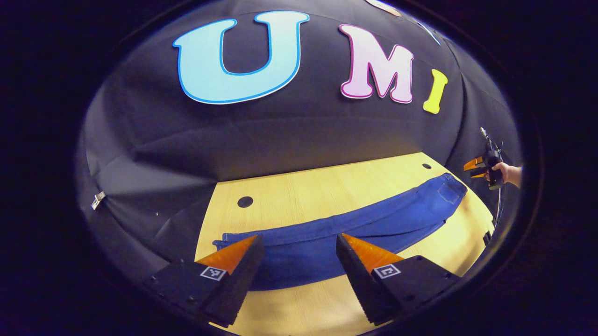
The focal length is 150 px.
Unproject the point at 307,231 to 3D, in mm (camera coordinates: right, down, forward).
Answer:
(21, 169, 339)

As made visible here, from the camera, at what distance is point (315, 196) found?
455 millimetres

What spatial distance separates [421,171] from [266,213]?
0.678 meters

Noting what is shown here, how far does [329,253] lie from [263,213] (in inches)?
8.71

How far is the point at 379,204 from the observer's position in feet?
1.248

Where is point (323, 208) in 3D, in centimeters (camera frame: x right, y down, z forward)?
(7.0, 12.4, 40.9)

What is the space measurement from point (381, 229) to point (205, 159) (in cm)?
54.5

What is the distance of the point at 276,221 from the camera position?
1.250 ft

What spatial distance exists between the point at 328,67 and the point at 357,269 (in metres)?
0.439

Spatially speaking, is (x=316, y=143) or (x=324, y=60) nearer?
(x=324, y=60)

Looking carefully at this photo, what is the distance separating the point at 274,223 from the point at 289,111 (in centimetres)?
34.0

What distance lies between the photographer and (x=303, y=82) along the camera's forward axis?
313 mm

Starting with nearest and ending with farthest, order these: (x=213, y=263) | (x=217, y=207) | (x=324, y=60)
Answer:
1. (x=213, y=263)
2. (x=324, y=60)
3. (x=217, y=207)

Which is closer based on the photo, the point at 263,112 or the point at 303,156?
the point at 263,112

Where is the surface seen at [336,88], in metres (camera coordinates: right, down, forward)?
(0.101, -0.251, 0.339)

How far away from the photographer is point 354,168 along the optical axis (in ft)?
1.829

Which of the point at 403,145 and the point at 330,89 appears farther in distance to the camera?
the point at 403,145

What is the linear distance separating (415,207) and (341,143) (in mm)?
346

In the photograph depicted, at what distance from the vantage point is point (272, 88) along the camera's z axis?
0.286 m

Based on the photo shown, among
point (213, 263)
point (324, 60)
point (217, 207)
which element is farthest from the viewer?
point (217, 207)

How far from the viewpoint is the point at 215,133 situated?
34.8 centimetres

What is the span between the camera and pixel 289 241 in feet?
1.042

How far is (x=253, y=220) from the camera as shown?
0.383m
